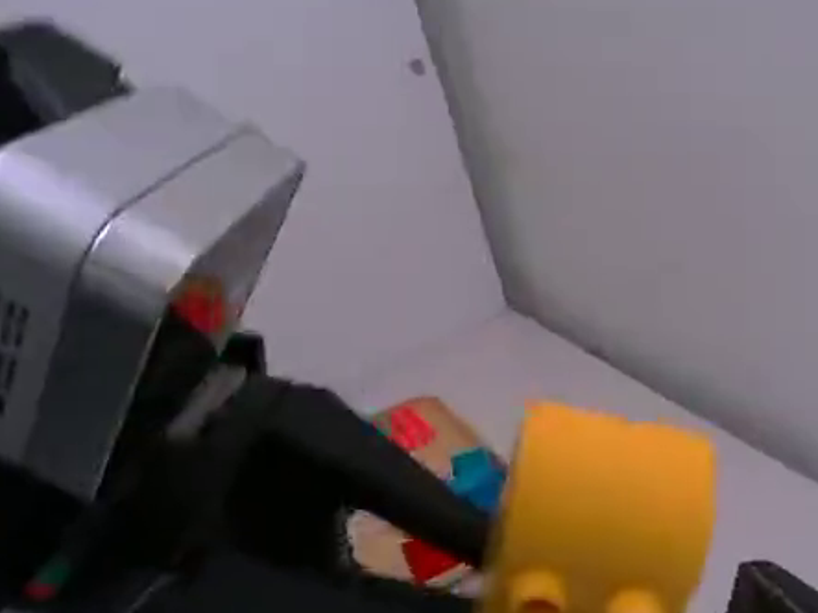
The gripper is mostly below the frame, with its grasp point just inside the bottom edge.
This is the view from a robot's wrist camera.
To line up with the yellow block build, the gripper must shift right.
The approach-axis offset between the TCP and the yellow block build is 1.8 cm.
